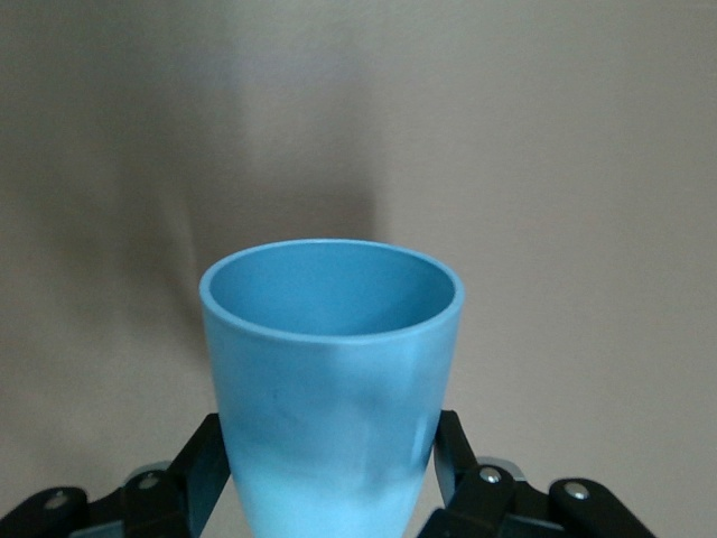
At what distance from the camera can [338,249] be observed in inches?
6.40

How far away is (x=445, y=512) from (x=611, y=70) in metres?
0.199

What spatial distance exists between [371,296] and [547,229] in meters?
0.097

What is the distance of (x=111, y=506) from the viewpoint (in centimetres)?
10.4

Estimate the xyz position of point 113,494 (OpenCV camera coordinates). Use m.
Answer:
(-0.062, 0.056, 0.107)

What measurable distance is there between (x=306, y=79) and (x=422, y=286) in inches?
3.78

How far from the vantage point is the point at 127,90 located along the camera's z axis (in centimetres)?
16.4

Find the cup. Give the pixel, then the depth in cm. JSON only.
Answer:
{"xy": [332, 370], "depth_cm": 10.5}

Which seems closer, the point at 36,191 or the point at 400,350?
the point at 400,350

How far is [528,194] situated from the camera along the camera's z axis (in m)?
0.200

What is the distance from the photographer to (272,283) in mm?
157

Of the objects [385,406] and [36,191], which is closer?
[385,406]

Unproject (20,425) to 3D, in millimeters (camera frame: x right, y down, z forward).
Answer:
(-140, 64, 177)

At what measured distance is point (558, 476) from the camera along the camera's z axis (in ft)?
0.770

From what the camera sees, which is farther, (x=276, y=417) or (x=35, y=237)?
(x=35, y=237)

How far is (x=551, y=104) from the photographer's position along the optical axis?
0.193m

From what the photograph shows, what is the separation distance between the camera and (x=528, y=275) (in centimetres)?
20.7
